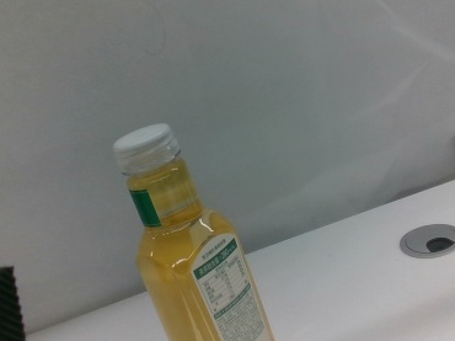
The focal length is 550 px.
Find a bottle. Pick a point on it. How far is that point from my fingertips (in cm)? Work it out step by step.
Where the fingertips would meet: at (259, 306), depth ~ 11.9 cm
Bottle: at (197, 276), depth ~ 34.5 cm
Forward = object depth - fingertip depth = 34.5 - 11.9 = 22.6 cm
Right of the fingertips ~ -2.5 cm
Down from the fingertips ~ 4.2 cm
Distance = sqrt(forward**2 + right**2 + down**2) = sqrt(22.6**2 + (-2.5)**2 + 4.2**2) = 23.1 cm
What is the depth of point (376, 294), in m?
0.459
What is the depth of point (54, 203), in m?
0.569
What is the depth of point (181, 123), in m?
0.573
